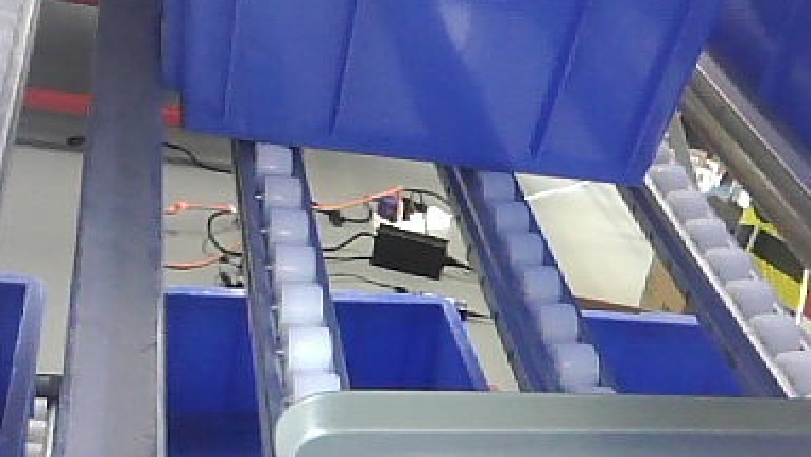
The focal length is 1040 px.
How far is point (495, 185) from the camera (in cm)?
70.7
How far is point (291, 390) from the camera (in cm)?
48.8
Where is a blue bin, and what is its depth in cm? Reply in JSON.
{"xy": [504, 45], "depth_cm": 63.3}
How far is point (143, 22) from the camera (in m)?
0.705
